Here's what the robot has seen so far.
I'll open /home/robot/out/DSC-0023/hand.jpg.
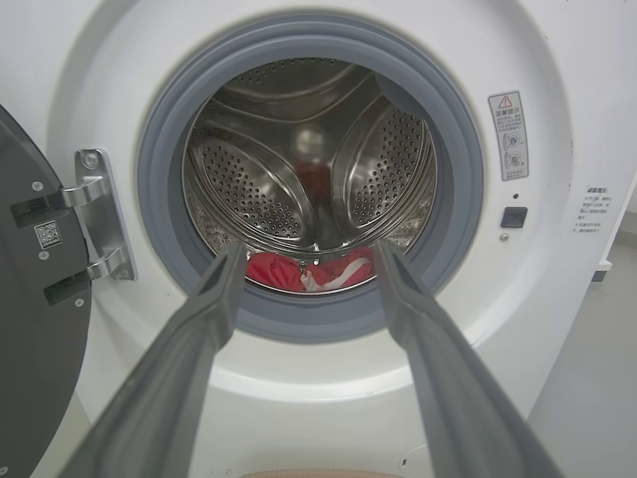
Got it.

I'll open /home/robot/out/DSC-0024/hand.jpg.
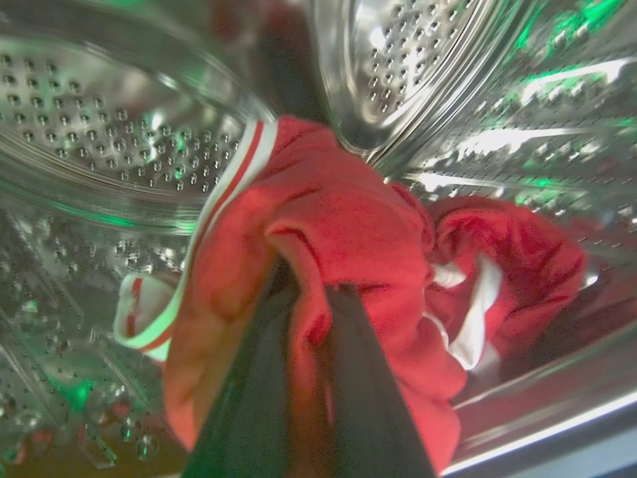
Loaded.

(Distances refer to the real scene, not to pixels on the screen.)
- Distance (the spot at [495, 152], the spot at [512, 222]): 139 mm
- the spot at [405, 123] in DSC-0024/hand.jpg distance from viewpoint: 382 mm
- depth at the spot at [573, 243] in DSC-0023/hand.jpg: 326 mm
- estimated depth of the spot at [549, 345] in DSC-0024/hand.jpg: 186 mm
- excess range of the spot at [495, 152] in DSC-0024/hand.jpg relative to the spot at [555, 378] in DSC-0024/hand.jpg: 176 mm
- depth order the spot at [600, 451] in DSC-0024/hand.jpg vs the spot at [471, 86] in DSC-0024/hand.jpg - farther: the spot at [471, 86] in DSC-0024/hand.jpg
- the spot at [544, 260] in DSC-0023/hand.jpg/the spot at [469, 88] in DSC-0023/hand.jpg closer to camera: the spot at [469, 88] in DSC-0023/hand.jpg
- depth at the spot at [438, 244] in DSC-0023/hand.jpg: 360 mm
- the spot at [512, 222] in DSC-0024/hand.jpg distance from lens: 232 mm
